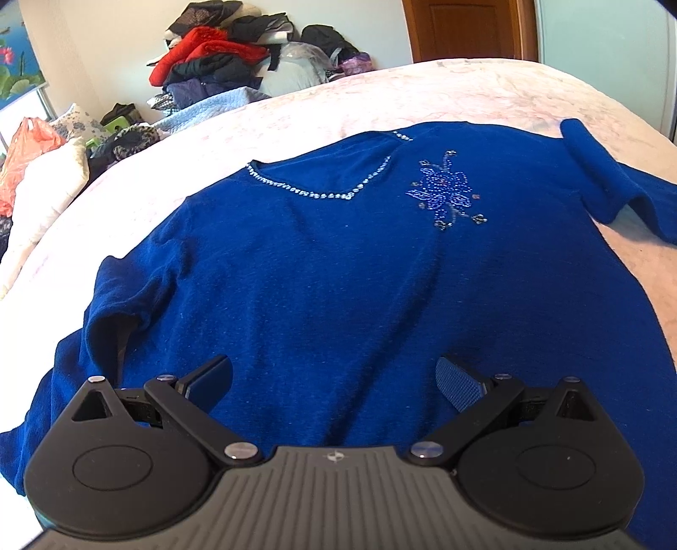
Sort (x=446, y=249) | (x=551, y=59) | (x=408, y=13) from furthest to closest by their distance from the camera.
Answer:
(x=408, y=13), (x=551, y=59), (x=446, y=249)

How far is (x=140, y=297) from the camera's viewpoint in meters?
0.24

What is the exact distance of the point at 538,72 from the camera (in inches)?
17.61

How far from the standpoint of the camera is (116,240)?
36.1 centimetres

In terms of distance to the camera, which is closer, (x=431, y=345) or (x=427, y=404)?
(x=427, y=404)

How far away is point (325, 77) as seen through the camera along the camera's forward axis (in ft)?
5.51

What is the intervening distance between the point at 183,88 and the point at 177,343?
67.34 inches

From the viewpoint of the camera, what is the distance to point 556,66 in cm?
81.2

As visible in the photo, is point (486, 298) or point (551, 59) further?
point (551, 59)

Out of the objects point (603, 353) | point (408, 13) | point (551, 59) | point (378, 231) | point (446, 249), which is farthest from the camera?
point (408, 13)

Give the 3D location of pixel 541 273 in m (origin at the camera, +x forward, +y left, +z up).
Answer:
(0.177, -0.136, 0.004)

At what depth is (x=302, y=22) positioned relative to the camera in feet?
5.50

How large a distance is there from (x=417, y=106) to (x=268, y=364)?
410 millimetres

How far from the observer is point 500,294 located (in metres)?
0.18

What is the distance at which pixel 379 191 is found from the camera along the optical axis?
11.26 inches

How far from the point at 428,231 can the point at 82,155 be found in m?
0.93

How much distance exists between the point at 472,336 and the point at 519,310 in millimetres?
36

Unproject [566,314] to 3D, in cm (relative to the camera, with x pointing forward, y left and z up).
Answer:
(15.2, -13.9, -2.1)

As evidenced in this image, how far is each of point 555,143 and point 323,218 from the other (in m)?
0.27

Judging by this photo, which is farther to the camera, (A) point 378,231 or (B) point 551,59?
(B) point 551,59

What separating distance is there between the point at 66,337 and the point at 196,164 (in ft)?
1.07

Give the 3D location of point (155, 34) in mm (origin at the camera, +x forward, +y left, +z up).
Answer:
(1590, 1371, 1882)

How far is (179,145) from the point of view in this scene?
565 mm
